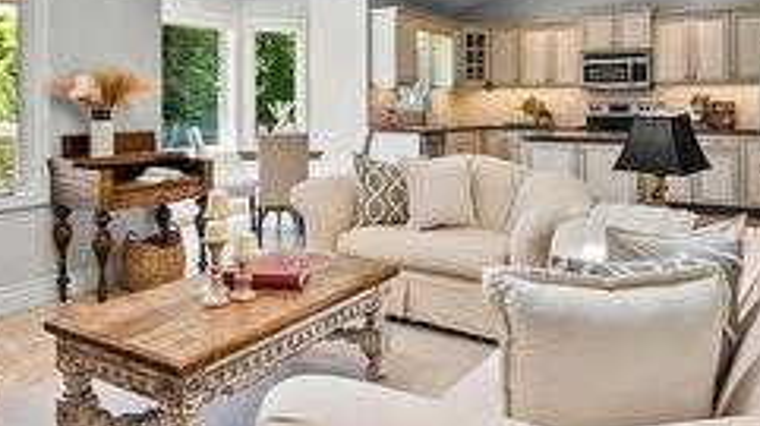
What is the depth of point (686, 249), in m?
1.708
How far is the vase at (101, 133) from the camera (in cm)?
432.4
